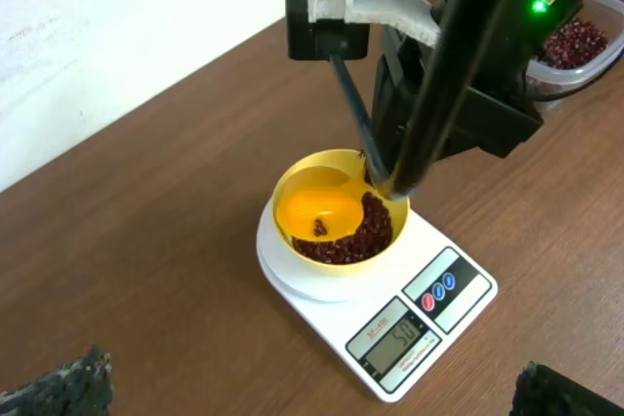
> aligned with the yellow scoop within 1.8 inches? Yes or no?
no
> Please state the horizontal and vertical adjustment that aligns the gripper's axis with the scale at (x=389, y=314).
right by 2.4 inches, down by 6.6 inches
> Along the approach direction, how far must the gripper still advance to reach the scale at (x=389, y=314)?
9.7 inches
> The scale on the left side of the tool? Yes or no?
no
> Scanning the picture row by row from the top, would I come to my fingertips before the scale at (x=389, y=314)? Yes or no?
no
